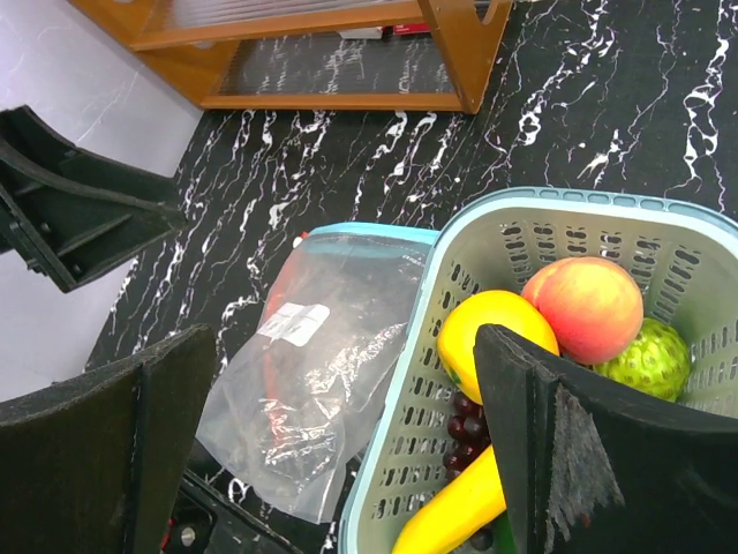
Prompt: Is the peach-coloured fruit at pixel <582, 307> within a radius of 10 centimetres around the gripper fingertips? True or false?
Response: False

